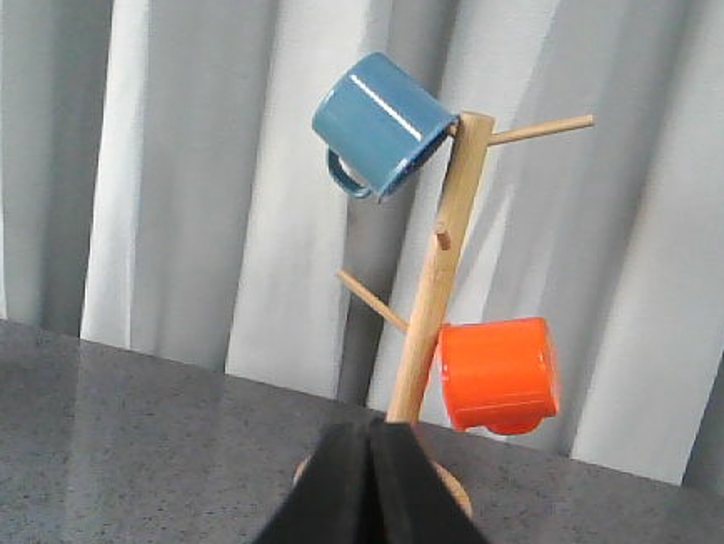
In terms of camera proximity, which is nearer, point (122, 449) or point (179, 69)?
point (122, 449)

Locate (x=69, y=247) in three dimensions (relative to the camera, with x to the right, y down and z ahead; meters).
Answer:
(-0.264, -0.022, 0.747)

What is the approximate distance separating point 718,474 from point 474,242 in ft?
0.98

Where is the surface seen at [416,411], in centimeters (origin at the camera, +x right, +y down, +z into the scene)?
(3.7, 9.6, 56.3)

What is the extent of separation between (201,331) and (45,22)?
0.29 metres

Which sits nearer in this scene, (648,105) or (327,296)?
(648,105)

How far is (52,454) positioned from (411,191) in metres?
0.34

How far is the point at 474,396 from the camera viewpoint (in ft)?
1.71

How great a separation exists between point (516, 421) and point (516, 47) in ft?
0.87

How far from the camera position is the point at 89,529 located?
1.681ft

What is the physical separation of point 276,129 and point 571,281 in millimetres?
272

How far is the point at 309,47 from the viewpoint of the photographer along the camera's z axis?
638mm

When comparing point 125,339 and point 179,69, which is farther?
point 125,339

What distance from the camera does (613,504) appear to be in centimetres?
65.0

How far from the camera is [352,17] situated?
61.6 centimetres

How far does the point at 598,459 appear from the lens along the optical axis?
705 millimetres

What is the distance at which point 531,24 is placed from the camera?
0.59 m

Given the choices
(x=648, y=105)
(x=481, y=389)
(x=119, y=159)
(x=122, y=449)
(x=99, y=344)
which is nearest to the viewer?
(x=481, y=389)

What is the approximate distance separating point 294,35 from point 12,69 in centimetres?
23.3

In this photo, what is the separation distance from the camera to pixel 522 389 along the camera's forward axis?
51.8 centimetres

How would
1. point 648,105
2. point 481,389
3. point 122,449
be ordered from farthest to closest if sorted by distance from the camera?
point 648,105
point 122,449
point 481,389

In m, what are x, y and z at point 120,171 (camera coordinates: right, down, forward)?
(-0.199, -0.083, 0.681)

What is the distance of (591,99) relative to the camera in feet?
2.02
